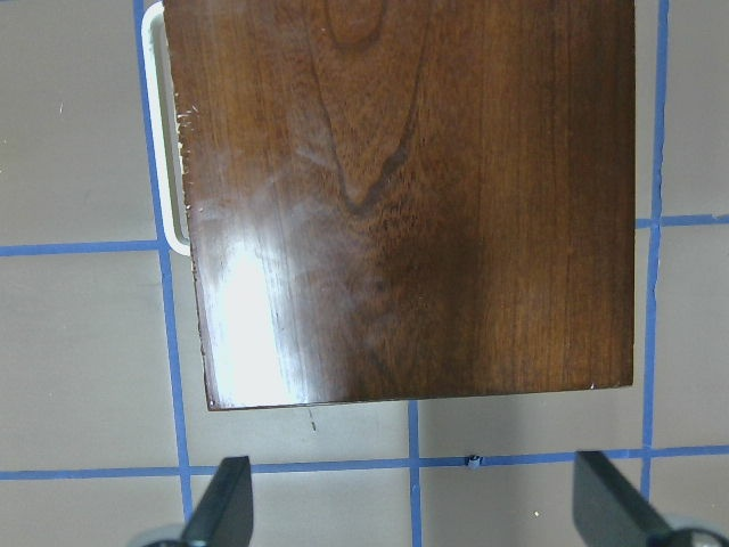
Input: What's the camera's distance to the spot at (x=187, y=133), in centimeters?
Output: I'd say 29.5 cm.
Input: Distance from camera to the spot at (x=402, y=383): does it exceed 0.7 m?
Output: no
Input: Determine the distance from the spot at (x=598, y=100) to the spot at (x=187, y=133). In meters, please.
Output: They're about 0.228 m apart.
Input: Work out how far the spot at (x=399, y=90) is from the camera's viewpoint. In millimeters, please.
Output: It's roughly 291 mm from the lens.
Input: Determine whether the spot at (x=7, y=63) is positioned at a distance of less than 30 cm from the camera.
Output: no
